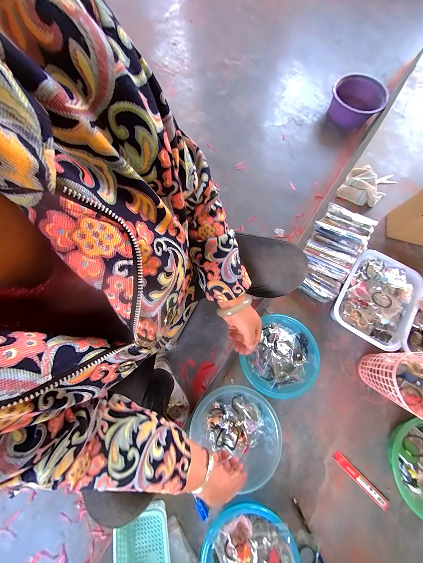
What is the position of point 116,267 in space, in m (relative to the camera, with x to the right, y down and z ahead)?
(-0.074, -0.011, 0.146)

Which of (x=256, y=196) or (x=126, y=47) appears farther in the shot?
(x=256, y=196)

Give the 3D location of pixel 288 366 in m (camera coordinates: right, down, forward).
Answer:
(0.230, 0.253, 0.559)

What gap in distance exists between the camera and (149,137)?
0.545ft

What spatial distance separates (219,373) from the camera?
71.1 cm

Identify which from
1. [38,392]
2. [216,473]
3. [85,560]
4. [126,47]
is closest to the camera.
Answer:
[38,392]

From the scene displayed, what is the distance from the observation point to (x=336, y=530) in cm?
51.3

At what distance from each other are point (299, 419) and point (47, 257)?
72.1 centimetres

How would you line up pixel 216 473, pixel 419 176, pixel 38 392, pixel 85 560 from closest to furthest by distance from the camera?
1. pixel 38 392
2. pixel 216 473
3. pixel 85 560
4. pixel 419 176

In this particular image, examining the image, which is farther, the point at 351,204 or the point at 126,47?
the point at 351,204

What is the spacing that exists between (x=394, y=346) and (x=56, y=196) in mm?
808

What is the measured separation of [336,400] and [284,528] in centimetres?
33.4

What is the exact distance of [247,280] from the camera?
1.238ft

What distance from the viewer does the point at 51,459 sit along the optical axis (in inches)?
8.29

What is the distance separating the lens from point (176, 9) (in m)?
1.526

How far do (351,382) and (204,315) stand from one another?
1.816ft

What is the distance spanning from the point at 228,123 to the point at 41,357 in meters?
1.464

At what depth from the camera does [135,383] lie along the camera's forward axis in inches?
15.83

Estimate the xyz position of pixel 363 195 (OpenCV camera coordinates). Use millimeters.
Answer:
(585, -332, 723)

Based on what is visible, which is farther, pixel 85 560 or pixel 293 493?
pixel 85 560

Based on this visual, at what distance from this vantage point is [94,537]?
2.148 ft

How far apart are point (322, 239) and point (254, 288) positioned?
37.9 cm

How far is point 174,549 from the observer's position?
48.9cm
